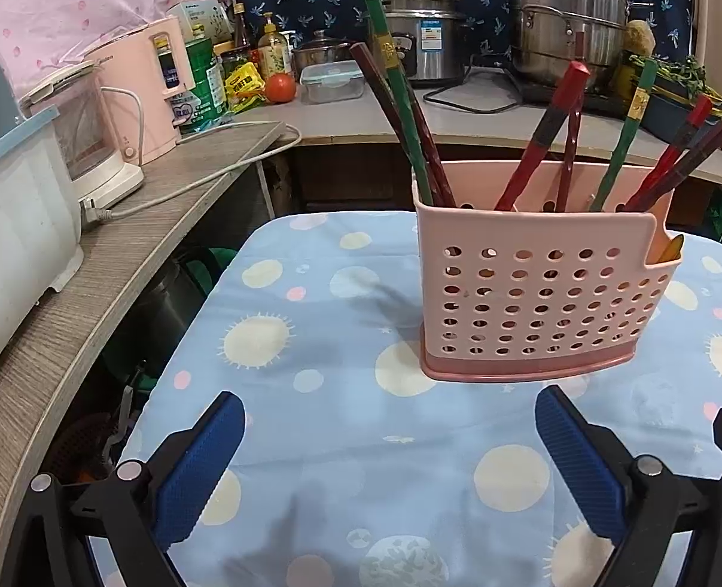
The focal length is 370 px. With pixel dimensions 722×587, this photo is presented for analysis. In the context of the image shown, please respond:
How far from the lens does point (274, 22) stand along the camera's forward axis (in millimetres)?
942

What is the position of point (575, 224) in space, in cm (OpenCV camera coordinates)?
(10.8, -3.4, 16.0)

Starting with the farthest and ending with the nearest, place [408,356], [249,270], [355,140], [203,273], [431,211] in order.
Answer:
[203,273]
[355,140]
[249,270]
[408,356]
[431,211]

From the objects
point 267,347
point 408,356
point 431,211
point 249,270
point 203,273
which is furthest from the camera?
point 203,273

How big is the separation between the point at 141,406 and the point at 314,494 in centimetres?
39.9

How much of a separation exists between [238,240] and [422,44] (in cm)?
58.4

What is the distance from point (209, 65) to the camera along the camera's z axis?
611mm

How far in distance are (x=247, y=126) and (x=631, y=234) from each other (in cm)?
61.7

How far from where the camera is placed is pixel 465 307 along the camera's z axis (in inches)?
8.53

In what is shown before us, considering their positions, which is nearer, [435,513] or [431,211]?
[431,211]

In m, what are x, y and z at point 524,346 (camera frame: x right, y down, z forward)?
(0.112, 0.037, 0.233)

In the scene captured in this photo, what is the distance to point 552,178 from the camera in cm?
20.9

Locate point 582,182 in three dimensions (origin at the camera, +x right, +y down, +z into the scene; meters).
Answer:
(0.148, -0.074, 0.206)

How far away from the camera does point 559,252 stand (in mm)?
180

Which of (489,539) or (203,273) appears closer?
(489,539)

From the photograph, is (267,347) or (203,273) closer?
(267,347)

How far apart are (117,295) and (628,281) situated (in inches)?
15.95

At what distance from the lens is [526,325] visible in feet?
0.715

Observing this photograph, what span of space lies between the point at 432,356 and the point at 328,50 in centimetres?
93.1

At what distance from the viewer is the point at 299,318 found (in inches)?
13.12

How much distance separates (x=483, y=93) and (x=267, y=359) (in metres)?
0.745

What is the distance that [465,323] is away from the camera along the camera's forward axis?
22.7 cm

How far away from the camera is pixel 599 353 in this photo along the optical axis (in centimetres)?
23.8
